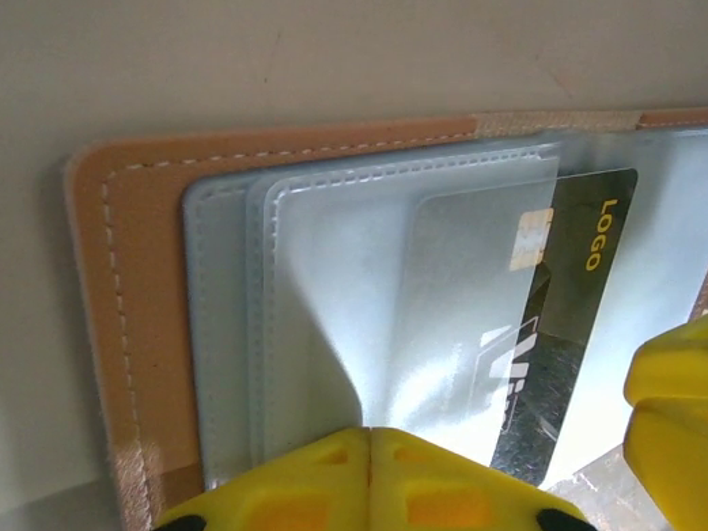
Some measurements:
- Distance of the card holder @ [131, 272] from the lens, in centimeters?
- about 6.3cm
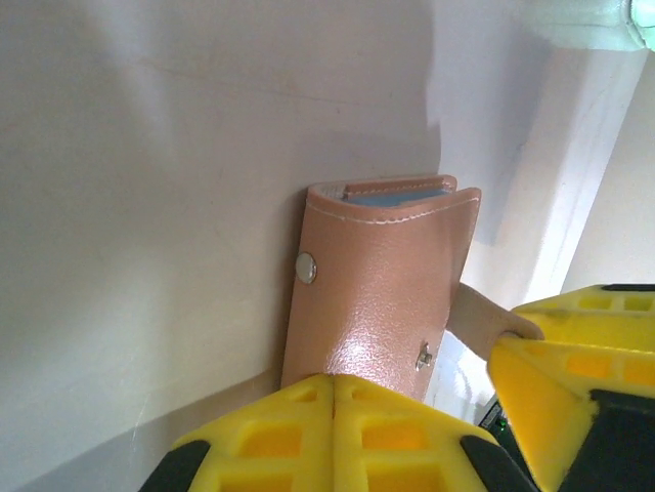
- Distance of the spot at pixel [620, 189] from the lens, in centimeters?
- about 55.5cm
